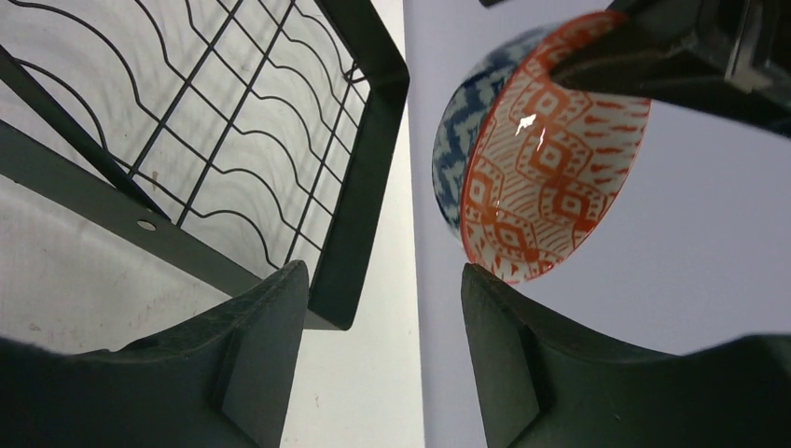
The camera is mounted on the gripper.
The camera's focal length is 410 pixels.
Seen from the wrist camera, the patterned bowl at (545, 159) is offset from the fingertips by 8.7 cm to the right.
For the fingertips to be even with the patterned bowl at (545, 159), the arm must advance 8.6 cm.
